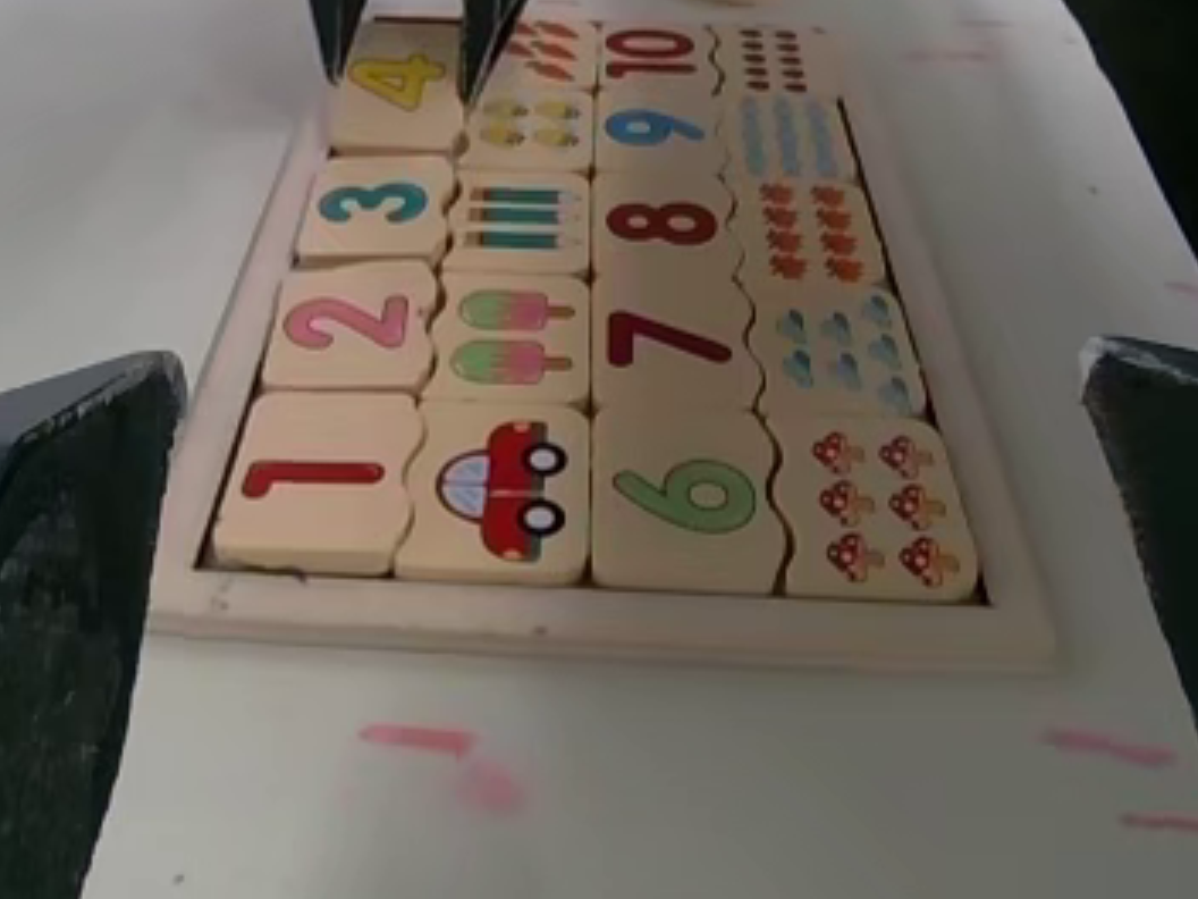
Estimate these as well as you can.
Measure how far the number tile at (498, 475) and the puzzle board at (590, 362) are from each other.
Roughly 31 mm in a straight line.
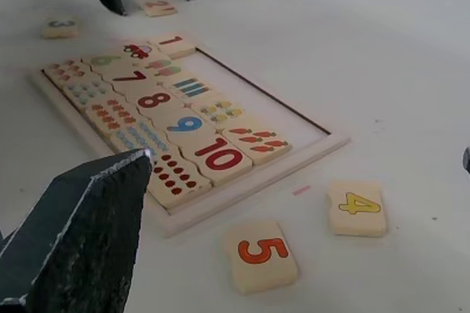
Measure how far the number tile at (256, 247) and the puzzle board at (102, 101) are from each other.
Roughly 155 mm in a straight line.
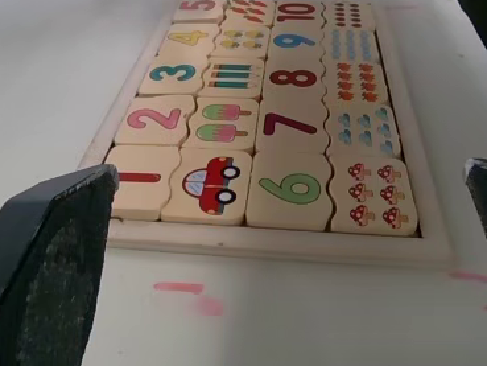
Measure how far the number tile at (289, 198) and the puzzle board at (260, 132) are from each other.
Roughly 38 mm in a straight line.
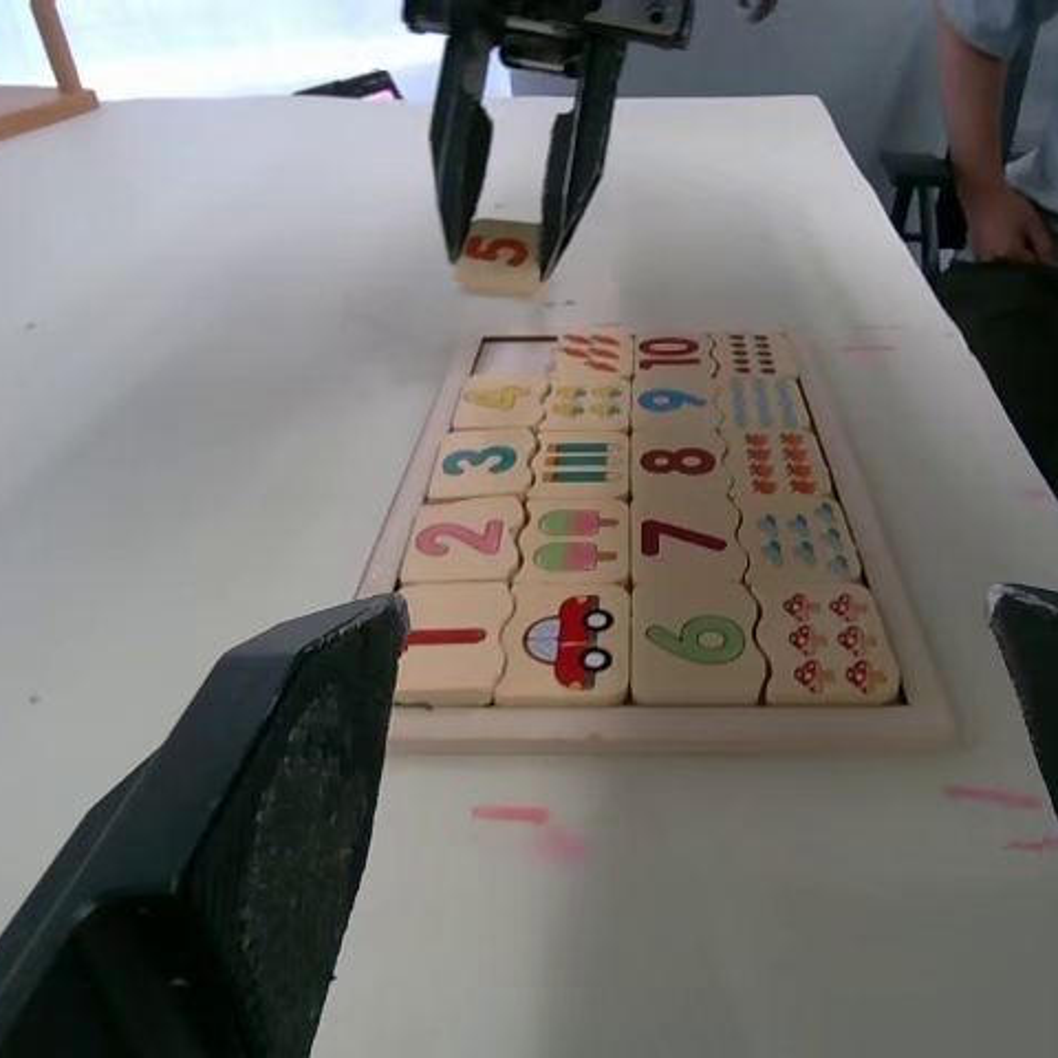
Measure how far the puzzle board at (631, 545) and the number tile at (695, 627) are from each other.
Roughly 34 mm in a straight line.
